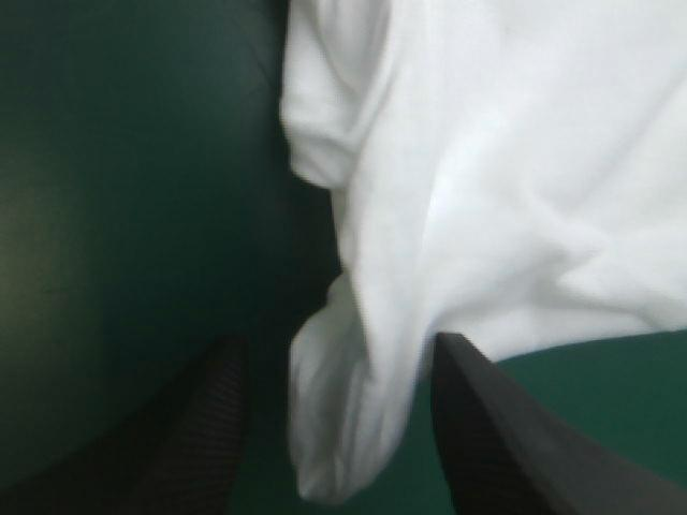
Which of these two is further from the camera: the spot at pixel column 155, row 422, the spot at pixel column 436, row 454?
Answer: The spot at pixel column 436, row 454.
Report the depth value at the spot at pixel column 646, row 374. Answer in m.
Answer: 0.160 m.
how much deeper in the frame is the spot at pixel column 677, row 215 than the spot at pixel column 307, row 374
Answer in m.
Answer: 0.030 m.
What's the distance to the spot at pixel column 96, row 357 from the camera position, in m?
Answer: 0.129 m.
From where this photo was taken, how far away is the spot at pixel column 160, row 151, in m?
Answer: 0.127 m.
